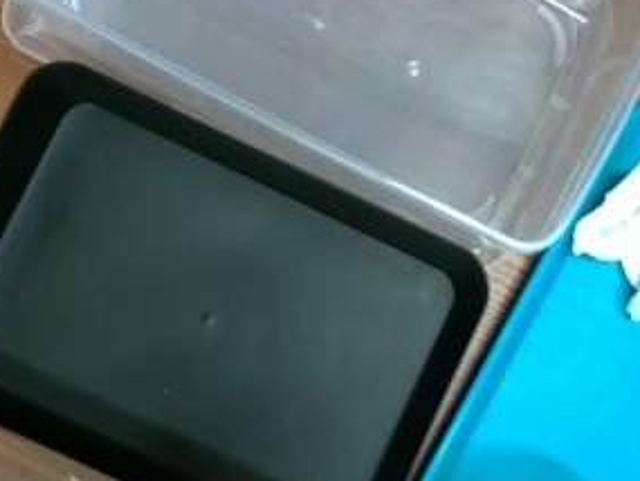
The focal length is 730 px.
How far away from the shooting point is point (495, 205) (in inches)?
16.94

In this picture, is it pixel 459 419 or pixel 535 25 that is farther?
pixel 535 25

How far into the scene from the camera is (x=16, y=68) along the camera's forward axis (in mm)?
436

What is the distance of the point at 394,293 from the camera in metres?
0.421

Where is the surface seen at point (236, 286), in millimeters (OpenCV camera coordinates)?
(-47, 27, 419)

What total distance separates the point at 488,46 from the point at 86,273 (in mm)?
270

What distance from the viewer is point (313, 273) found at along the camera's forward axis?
42.1 centimetres

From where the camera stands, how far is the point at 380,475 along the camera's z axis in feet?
1.329

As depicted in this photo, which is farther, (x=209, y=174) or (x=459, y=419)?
(x=209, y=174)

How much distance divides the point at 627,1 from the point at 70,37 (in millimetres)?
308

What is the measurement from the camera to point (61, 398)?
1.337 feet

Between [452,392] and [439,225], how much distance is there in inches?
3.77

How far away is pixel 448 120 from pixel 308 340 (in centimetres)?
15.4

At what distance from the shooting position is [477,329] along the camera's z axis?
0.417 meters

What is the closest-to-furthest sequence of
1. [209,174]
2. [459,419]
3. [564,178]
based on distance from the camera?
1. [564,178]
2. [459,419]
3. [209,174]

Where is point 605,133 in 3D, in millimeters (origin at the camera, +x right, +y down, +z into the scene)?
(132, -49, 334)

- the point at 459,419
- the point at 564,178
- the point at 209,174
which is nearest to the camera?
the point at 564,178

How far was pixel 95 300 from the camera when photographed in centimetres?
41.6

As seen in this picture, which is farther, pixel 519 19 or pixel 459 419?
pixel 519 19

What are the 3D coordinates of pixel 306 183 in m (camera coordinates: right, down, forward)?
(-0.007, -0.032, 0.422)

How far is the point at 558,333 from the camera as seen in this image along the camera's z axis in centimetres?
42.0

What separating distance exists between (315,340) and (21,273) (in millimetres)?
168

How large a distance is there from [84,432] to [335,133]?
22.1 cm
